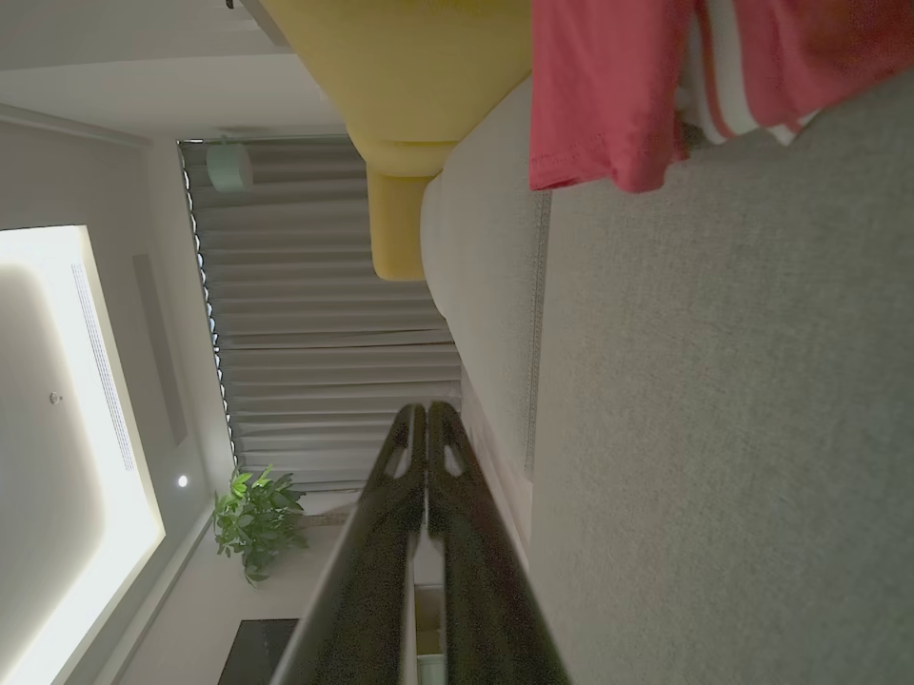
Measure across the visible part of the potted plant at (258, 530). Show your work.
Actual span ~ 77.1 cm
Edge pixels: (255, 474), (262, 580)
Apparent span = sqrt((262 - 255)**2 + (580 - 474)**2) = 106 px
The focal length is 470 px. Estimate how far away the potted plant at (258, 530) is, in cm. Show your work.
Distance from the camera = focal length * actual span / apparent span = 470 * 77.1 / 106 = 341.9 cm
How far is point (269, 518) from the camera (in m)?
3.432
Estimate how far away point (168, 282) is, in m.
3.557
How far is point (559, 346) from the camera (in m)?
0.335
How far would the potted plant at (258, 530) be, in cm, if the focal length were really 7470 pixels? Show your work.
Distance from the camera = focal length * actual span / apparent span = 7470 * 77.1 / 106 = 5433.4 cm
